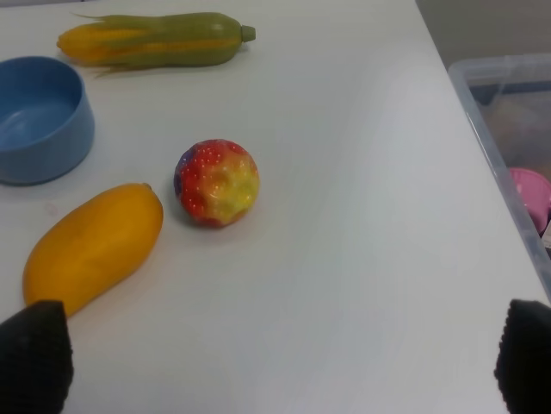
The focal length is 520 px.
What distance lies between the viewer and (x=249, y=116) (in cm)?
51.5

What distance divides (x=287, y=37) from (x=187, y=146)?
0.192 meters

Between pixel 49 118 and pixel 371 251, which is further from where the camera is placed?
pixel 49 118

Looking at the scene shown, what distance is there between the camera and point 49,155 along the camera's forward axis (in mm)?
436

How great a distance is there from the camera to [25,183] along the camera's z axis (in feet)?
1.507

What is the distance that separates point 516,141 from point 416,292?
368 millimetres

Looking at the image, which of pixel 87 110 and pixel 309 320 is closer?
pixel 309 320

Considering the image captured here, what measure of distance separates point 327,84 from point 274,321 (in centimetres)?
26.8

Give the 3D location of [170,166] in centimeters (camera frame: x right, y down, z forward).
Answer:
(-9.4, -4.0, 47.7)

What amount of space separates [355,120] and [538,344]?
0.423 m

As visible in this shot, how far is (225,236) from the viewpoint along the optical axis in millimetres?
433

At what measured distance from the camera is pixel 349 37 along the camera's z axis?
58.7 cm

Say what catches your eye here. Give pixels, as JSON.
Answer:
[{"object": "clear bin", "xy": [507, 147]}]

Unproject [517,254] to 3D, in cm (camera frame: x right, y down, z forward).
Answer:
(19.7, 3.6, 42.1)

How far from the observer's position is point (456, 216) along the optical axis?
443 mm

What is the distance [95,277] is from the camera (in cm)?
36.7

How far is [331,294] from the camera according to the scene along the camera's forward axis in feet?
1.317

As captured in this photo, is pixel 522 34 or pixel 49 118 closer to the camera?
pixel 49 118
